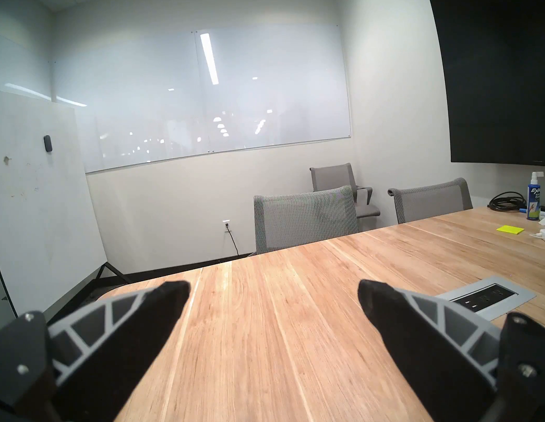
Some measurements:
What's the z-distance of point (323,251) from the camera? Round it. about 33 inches
I'd like to know which is nearer the camera: point (404,282) or point (390,312). point (390,312)
From this vantage point, how far off is point (273,33)? Round it. about 94 inches
Please tell me the depth of point (78,261) as seen from the camera. Round it. about 77 inches
